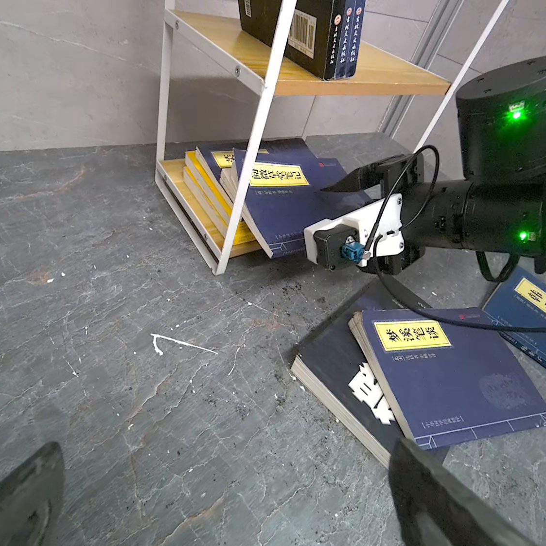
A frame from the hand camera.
[request] Say someone nudges the navy book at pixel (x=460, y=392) straight away from the middle of the picture. Would it slide left or right?
[reply] right
[request] Would shifting the gripper to the left, as the camera sees it, shrink its sideways misalignment with the navy book?
[reply] no
